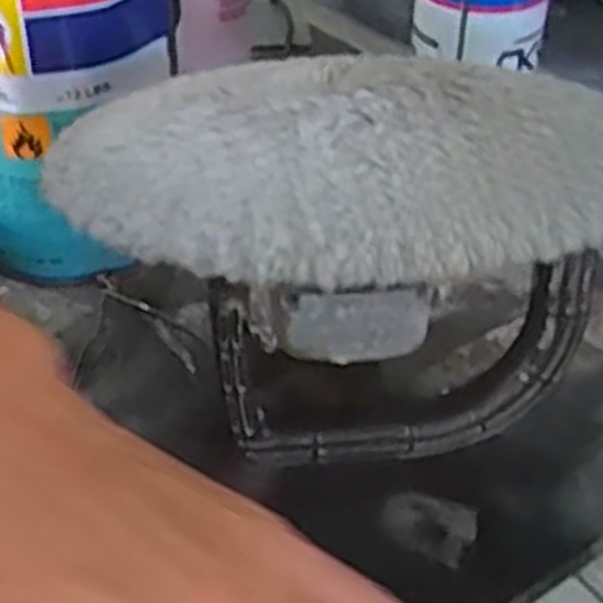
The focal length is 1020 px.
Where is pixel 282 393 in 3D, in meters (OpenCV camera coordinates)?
(-0.011, 0.053, 0.588)

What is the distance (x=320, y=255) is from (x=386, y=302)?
0.119 m

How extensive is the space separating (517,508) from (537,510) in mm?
10

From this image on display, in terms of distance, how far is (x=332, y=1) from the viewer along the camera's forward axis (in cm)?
266.9

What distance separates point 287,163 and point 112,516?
157 millimetres

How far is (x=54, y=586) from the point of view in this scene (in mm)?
228

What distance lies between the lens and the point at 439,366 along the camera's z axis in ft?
2.057

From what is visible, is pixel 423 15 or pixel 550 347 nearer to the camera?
pixel 550 347

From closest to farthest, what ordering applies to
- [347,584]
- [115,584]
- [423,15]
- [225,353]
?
[115,584], [347,584], [225,353], [423,15]

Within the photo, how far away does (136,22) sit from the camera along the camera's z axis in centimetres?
59.1

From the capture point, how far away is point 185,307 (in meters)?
0.653

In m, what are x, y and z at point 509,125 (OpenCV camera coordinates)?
(0.080, -0.068, 0.396)

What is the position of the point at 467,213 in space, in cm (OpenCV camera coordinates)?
(5.4, -2.9, 33.6)

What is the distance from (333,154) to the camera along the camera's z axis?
1.191 ft

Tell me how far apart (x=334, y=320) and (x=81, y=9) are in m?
0.264

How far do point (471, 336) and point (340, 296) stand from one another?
0.234 meters

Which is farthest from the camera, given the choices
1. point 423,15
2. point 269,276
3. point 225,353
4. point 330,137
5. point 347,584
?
point 423,15

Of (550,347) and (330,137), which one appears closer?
(330,137)

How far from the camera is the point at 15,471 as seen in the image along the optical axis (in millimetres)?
248

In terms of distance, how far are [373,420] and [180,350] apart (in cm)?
14.4

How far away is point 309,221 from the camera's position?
1.082 feet

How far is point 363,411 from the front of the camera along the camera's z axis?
1.849 feet

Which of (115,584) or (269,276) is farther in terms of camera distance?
(269,276)
